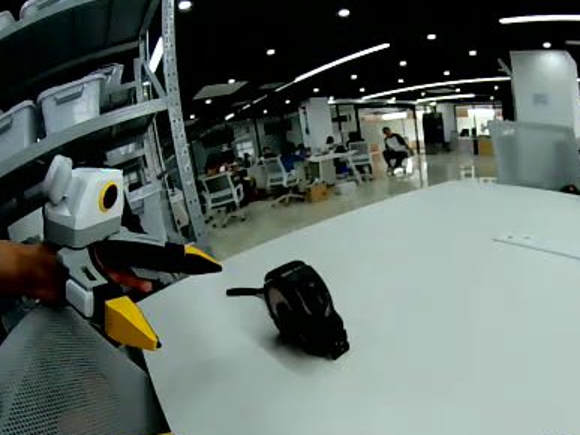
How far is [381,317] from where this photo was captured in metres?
0.342

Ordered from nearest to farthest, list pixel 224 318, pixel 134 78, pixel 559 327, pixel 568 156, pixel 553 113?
1. pixel 559 327
2. pixel 224 318
3. pixel 568 156
4. pixel 134 78
5. pixel 553 113

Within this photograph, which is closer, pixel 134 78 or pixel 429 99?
pixel 134 78

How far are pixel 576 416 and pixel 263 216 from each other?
4.299 metres

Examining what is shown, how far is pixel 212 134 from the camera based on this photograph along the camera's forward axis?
556.6cm

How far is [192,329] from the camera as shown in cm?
41.7

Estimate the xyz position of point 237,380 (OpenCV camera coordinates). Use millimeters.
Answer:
(-60, 160, 290)

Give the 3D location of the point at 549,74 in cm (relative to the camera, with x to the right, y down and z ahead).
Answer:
(404.0, -278.5, 367.2)

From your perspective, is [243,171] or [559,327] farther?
[243,171]

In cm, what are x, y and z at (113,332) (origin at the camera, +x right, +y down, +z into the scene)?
(-12.5, 6.8, 18.2)

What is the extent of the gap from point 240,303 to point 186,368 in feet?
0.482

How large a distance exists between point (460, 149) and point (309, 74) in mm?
2863

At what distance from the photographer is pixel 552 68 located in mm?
3594

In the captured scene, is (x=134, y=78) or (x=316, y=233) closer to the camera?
(x=316, y=233)

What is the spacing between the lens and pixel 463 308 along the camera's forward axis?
0.317 metres

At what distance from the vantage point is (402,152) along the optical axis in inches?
186.24

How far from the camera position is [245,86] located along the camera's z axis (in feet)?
16.741

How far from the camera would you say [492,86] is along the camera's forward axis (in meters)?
4.653

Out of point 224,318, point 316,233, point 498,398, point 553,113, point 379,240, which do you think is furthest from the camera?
point 553,113

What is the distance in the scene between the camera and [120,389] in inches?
10.72

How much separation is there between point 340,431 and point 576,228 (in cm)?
65.9

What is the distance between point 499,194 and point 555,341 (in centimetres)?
76.1

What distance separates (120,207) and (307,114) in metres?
5.541
